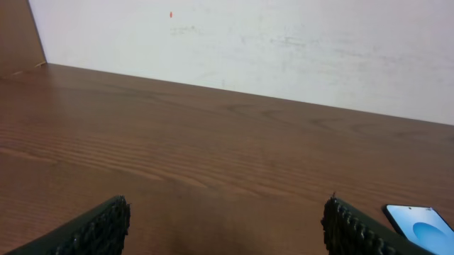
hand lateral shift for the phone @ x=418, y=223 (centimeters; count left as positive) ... -25.2
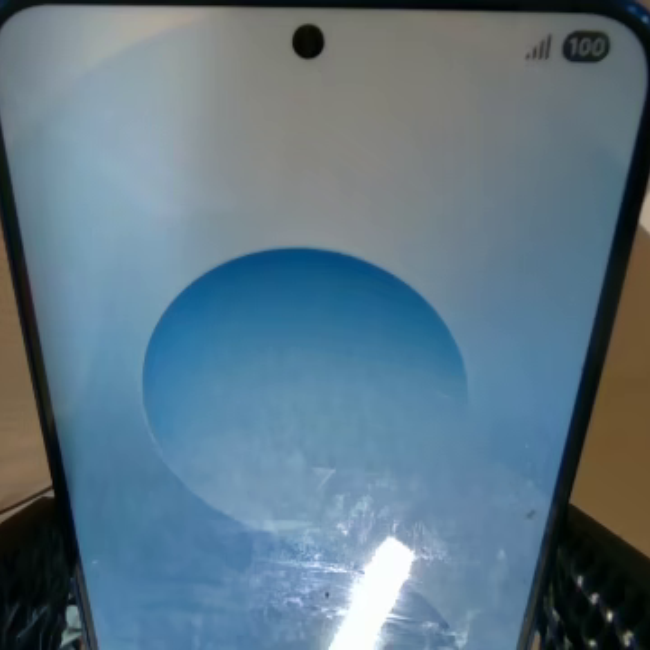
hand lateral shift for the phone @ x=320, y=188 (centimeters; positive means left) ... -0.2
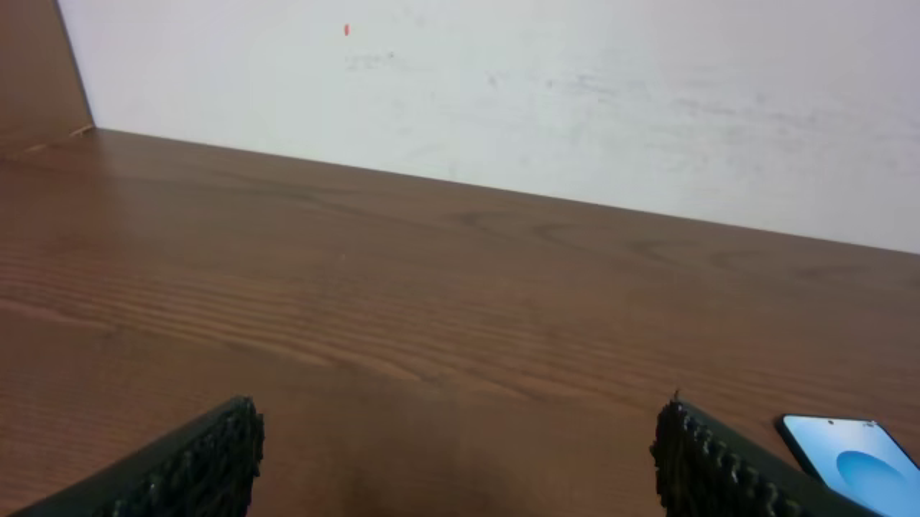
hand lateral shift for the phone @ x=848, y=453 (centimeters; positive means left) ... -25.2
